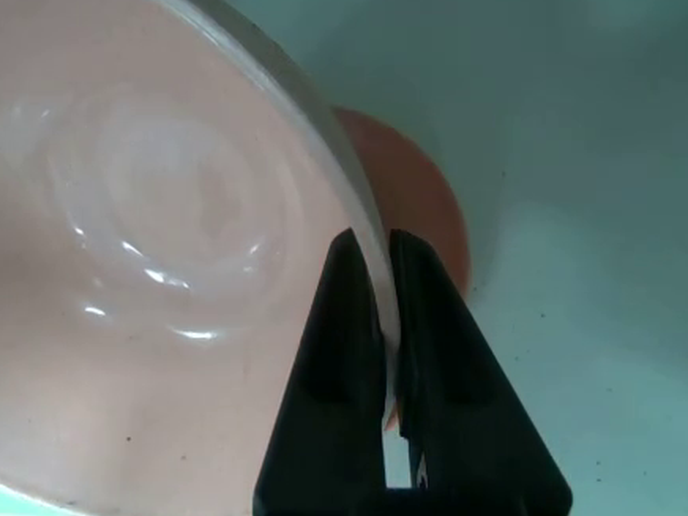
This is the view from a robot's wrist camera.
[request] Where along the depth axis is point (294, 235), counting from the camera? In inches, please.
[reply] approx. 5.6 in
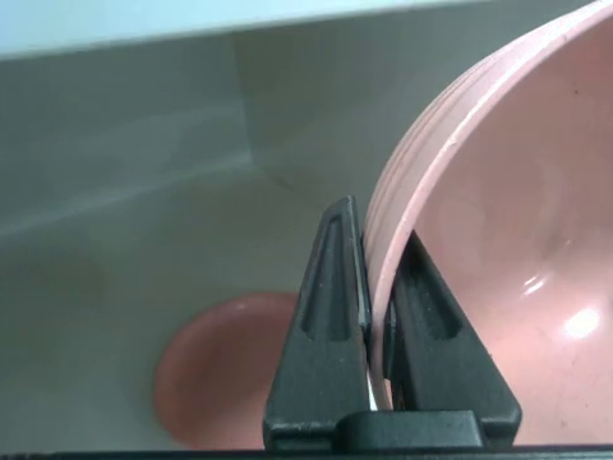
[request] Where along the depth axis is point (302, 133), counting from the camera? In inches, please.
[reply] approx. 21.9 in
